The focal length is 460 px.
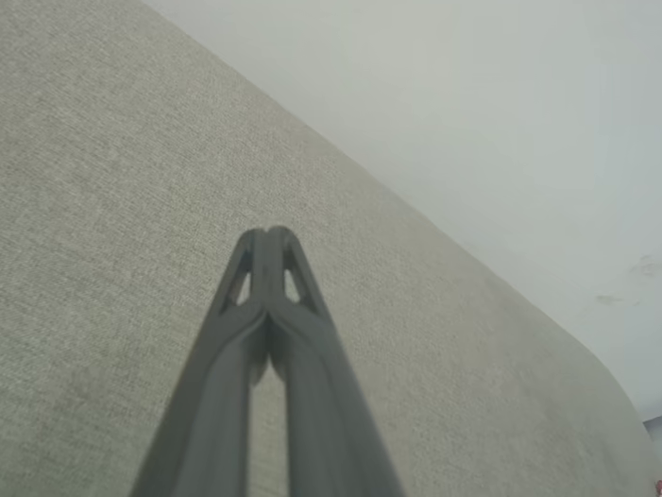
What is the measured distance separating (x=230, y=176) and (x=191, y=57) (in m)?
0.13

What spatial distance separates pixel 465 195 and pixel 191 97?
50.1cm

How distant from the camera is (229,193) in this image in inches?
10.60

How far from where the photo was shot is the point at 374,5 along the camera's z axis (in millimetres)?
515

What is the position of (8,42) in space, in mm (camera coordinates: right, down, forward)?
(-165, -105, 213)

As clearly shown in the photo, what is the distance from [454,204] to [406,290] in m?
0.40

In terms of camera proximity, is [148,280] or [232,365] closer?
[232,365]

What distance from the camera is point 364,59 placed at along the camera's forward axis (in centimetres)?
56.0

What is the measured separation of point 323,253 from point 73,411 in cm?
17.7

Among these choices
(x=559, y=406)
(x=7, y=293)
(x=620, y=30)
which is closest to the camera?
(x=7, y=293)

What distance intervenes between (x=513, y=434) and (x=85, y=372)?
0.30 m

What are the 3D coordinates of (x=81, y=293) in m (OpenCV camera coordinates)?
(-0.097, 0.018, 0.174)

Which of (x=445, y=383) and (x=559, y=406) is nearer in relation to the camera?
(x=445, y=383)

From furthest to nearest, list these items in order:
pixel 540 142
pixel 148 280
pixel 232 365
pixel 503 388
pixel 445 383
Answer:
pixel 540 142 → pixel 503 388 → pixel 445 383 → pixel 148 280 → pixel 232 365

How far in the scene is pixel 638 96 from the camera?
0.60 meters

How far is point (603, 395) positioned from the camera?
56.0cm

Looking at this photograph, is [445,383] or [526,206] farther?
[526,206]

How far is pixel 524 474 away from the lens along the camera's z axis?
0.33 metres

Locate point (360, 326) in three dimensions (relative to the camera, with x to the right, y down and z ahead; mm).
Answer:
(17, 46, 289)

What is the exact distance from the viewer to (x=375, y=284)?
32.7 centimetres

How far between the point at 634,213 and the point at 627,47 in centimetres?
27.8

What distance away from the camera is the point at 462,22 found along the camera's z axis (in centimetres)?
53.0

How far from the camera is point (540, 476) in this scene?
1.120 ft
